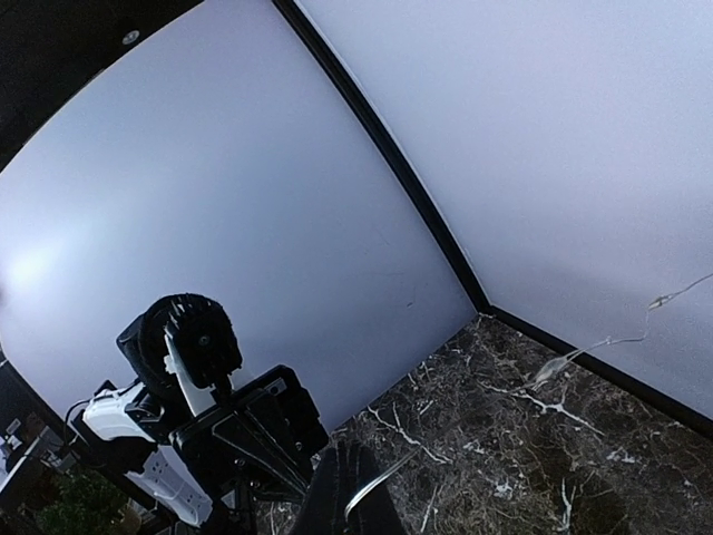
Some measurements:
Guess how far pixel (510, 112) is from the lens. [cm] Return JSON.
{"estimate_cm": 41.0}
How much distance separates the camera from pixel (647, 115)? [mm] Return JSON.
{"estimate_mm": 242}
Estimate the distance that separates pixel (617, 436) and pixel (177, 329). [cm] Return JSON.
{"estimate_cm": 56.9}
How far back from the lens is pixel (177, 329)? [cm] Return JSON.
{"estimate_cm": 19.3}
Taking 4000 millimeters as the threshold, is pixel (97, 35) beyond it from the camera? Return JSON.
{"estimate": false}
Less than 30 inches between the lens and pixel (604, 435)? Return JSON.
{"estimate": true}
